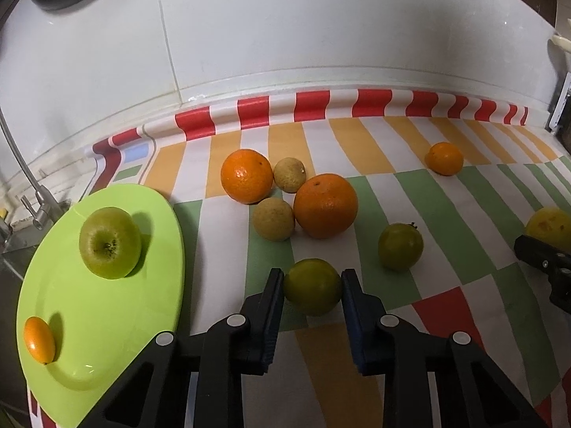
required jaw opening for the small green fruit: 29 mm.
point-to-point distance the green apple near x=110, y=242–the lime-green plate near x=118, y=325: 56 mm.
